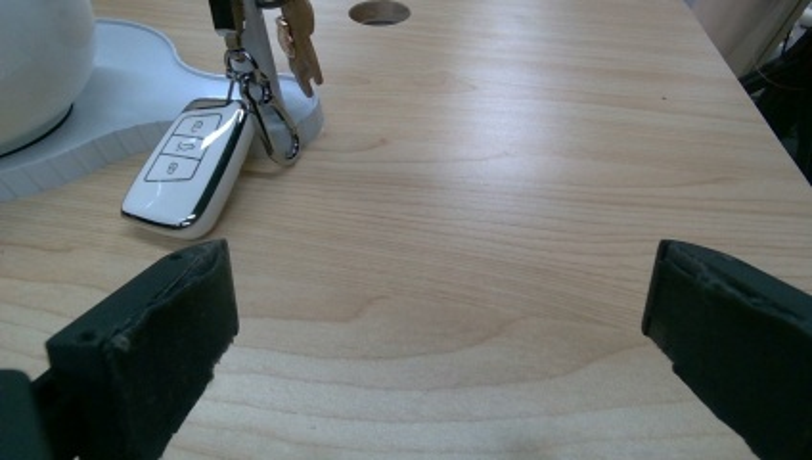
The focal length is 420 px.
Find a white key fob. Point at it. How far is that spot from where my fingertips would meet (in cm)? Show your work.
Where the fingertips would meet: pixel (438, 254), depth ≈ 11.2 cm
White key fob: pixel (179, 192), depth ≈ 17.2 cm
Forward = object depth - fingertip depth = 17.2 - 11.2 = 6.0 cm
Right of the fingertips ≈ -10.2 cm
Down from the fingertips ≈ -2.2 cm
Straight-line distance = √(forward² + right² + down²) = √(6.0² + (-10.2)² + (-2.2)²) = 12.0 cm
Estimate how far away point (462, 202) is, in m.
0.196
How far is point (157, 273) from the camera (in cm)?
7.2
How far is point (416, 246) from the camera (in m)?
0.179
